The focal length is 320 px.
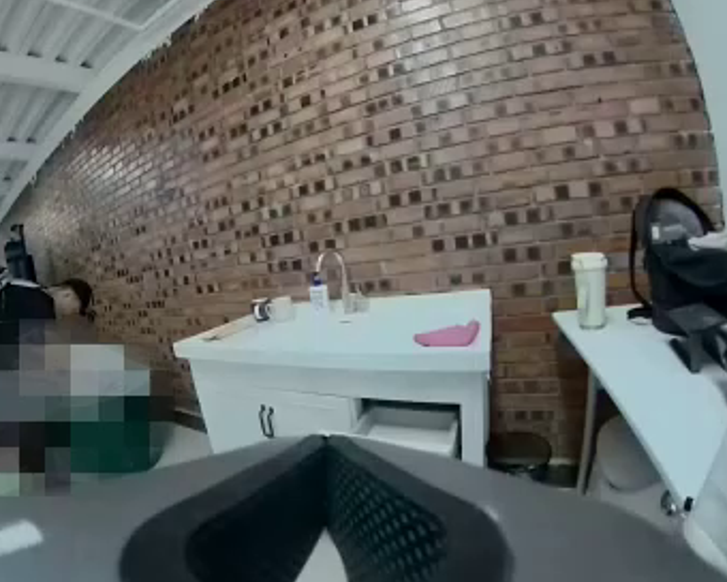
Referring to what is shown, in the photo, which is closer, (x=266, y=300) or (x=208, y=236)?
(x=266, y=300)

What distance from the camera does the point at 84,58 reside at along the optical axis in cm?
165.0

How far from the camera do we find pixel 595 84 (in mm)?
847

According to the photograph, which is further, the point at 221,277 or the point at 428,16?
the point at 221,277

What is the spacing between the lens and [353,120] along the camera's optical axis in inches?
45.45

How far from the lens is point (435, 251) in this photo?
1160mm

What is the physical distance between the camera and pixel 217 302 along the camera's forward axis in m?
1.591

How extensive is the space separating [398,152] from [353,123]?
0.220 m

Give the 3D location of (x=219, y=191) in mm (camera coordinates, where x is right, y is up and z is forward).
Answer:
(-706, 490, 1448)

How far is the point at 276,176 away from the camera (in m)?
1.318

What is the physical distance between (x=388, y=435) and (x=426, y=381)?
0.207 meters

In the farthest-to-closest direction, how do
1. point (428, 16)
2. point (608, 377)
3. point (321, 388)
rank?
point (428, 16), point (321, 388), point (608, 377)

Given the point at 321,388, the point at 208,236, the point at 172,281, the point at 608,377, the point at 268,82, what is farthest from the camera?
the point at 172,281

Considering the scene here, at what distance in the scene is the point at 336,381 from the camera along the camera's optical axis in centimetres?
84.5

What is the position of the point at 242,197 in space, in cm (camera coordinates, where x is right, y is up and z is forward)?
(-56.1, 43.5, 140.4)

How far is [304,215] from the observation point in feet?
4.298

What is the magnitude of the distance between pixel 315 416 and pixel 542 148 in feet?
3.638

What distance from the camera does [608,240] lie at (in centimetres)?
94.6

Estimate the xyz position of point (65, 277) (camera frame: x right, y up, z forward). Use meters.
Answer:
(-2.811, 0.101, 2.333)

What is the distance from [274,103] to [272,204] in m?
0.451

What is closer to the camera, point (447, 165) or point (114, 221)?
point (447, 165)

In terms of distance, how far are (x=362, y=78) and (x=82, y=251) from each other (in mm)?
2591

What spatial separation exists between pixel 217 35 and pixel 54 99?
7.095 ft
